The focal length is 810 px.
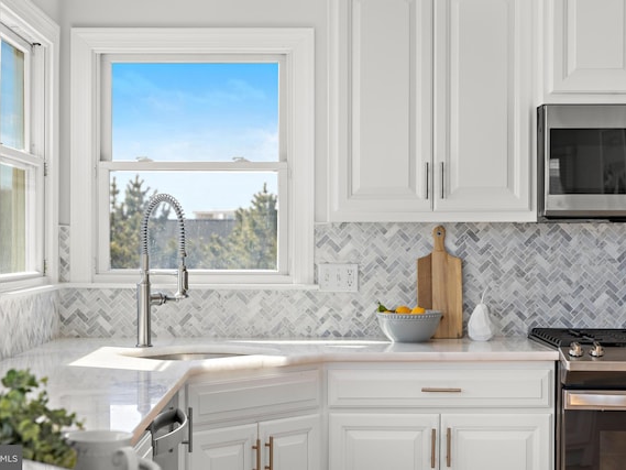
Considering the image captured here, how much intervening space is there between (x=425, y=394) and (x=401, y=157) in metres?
0.92

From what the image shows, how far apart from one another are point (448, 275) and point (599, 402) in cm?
84

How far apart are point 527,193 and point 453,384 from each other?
0.82 meters

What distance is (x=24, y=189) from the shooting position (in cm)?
317

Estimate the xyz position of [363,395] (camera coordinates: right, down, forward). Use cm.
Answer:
(18, 59, 296)

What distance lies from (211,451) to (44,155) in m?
1.47

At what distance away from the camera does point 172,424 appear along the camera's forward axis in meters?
2.22

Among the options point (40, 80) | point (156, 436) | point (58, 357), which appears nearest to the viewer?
point (156, 436)

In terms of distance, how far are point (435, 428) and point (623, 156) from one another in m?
1.27

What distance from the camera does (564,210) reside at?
3132mm

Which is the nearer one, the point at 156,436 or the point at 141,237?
the point at 156,436

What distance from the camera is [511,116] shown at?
3.22 m

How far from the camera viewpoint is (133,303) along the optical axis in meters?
3.44

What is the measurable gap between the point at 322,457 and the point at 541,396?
83cm

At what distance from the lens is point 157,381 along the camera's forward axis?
7.62 ft

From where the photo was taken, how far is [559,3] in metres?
3.16

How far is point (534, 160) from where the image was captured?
10.5 feet

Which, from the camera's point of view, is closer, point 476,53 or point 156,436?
point 156,436

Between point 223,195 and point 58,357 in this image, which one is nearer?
point 58,357

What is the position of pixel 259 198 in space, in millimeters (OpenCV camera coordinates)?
(-237, -160, 3555)

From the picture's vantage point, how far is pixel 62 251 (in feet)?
11.3

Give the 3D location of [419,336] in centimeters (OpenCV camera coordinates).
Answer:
(42, 40, 321)

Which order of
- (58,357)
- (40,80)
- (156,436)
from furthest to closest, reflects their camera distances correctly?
(40,80) > (58,357) > (156,436)
